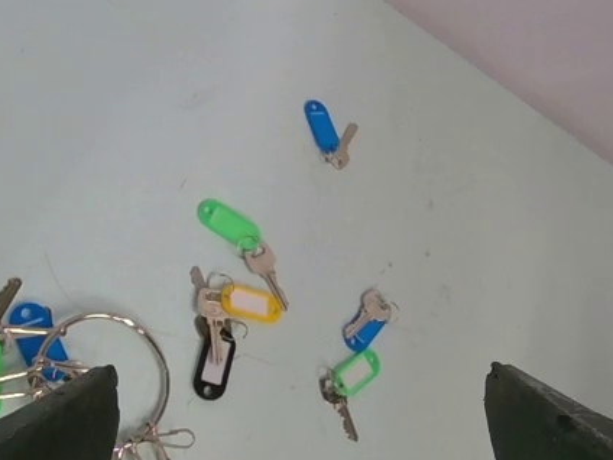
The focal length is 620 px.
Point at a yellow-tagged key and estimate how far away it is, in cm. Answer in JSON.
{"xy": [249, 304], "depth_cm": 43.8}
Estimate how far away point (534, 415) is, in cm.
11.8
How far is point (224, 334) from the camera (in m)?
0.421
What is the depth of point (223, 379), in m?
0.413
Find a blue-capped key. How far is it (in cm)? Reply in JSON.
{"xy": [31, 314], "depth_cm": 36.0}
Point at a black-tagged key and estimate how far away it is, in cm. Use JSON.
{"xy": [211, 366], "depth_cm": 41.1}
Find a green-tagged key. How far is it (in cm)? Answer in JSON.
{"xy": [229, 222], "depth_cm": 44.6}
